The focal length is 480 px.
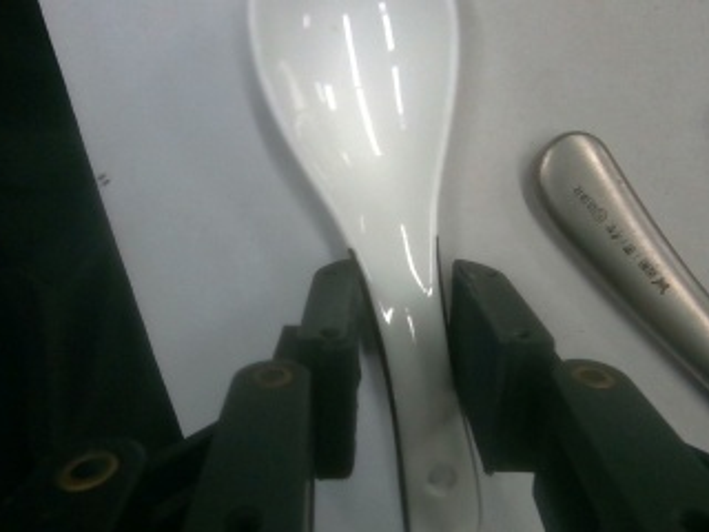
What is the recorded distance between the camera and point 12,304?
0.404ft

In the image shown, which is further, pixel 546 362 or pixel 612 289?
pixel 612 289

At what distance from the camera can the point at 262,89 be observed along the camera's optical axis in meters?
0.111

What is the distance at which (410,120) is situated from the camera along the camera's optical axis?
0.304 feet

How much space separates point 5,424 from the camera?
0.120 meters

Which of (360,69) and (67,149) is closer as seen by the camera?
(360,69)

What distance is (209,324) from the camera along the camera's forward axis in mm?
113

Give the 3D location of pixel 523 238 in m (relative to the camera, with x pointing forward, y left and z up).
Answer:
(0.109, -0.039, 0.006)

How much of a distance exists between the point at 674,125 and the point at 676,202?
18 mm

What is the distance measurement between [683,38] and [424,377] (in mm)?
98

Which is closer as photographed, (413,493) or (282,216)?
(413,493)

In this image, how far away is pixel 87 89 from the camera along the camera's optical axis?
0.117m

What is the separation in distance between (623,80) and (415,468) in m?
0.097

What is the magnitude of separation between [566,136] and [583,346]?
47mm

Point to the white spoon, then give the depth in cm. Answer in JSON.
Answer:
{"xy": [382, 167], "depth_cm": 9.3}

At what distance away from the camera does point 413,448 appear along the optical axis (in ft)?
0.294

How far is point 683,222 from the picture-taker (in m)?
0.107

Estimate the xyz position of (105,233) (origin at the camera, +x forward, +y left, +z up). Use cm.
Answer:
(11.7, 6.0, 0.8)
